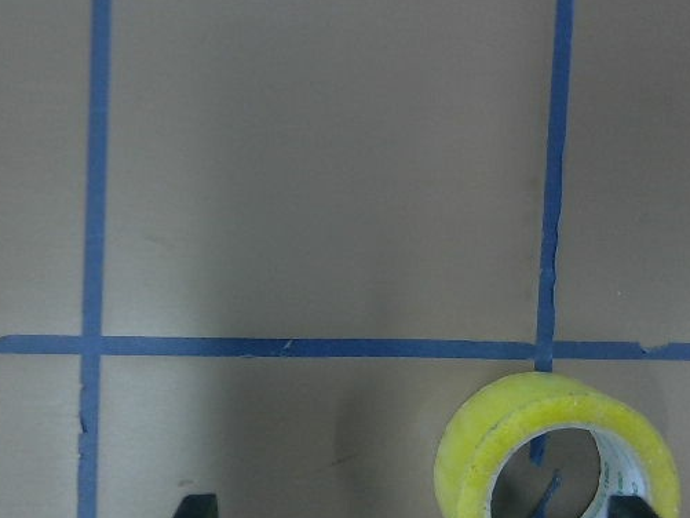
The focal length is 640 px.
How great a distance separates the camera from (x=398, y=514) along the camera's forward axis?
345 millimetres

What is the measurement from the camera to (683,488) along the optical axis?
35.6 cm

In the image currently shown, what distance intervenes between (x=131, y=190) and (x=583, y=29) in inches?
10.06

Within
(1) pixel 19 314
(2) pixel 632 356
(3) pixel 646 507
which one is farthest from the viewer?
(2) pixel 632 356

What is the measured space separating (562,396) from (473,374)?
56 millimetres

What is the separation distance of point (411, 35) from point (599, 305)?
0.588ft

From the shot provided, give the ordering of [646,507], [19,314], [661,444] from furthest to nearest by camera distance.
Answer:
[19,314]
[661,444]
[646,507]

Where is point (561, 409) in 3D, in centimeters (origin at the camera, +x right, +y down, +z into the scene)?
(10.3, 7.2, 29.9)

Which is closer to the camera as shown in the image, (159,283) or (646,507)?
(646,507)

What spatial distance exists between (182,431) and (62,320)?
8.5 centimetres

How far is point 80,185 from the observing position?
1.089 ft

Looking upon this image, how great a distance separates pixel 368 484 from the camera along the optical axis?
344mm

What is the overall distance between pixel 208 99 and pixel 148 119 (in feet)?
0.107

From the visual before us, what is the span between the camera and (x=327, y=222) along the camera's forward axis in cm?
34.0

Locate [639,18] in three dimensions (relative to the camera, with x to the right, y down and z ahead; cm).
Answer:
(16.1, -13.1, 35.0)

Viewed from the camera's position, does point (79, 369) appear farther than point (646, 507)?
Yes

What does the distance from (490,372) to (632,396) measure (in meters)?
0.083

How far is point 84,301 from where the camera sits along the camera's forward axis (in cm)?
33.3

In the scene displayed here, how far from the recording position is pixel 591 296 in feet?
1.150

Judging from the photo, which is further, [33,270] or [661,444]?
[33,270]

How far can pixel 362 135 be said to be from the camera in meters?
0.341

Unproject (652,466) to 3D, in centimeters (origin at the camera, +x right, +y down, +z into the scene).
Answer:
(14.9, 10.0, 30.3)

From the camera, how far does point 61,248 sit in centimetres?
33.2
